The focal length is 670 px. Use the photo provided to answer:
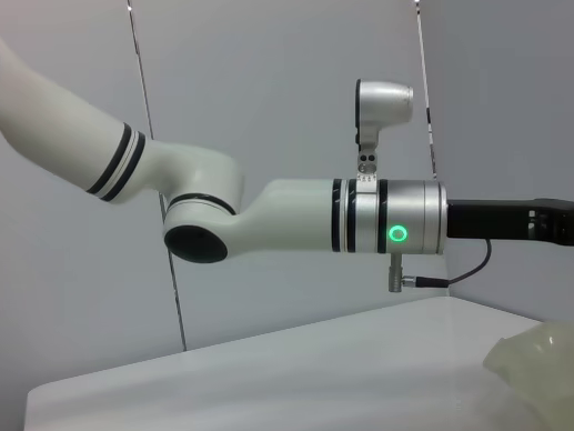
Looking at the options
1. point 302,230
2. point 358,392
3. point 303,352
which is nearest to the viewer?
point 302,230

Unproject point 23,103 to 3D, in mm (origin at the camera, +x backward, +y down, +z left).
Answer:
(-464, -77, 181)

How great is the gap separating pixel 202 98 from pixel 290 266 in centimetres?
25.9

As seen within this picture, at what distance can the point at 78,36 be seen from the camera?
2.763 ft

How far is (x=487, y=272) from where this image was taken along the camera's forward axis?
0.91 metres

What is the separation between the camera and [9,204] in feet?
2.71

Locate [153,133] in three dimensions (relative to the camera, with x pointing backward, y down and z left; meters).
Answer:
(-0.879, -0.107, 0.174)

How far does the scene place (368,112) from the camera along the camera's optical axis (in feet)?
1.59

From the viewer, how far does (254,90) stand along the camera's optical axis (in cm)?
91.7

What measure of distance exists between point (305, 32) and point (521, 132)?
320 mm

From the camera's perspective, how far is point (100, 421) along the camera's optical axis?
2.176 ft

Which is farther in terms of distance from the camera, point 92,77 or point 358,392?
point 92,77

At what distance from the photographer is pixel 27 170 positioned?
2.727 ft

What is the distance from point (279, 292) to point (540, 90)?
420mm

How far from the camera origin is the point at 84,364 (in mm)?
863

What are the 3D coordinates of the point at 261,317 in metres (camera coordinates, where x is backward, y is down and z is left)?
(-0.931, 0.142, 0.036)

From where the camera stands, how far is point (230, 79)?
90.5 cm

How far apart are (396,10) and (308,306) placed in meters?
0.44

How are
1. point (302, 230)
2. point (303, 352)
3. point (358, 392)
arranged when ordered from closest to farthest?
point (302, 230)
point (358, 392)
point (303, 352)

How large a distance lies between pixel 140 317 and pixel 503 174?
499 mm

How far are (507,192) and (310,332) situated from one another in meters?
0.31

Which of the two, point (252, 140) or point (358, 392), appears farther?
point (252, 140)

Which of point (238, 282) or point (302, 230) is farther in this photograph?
point (238, 282)
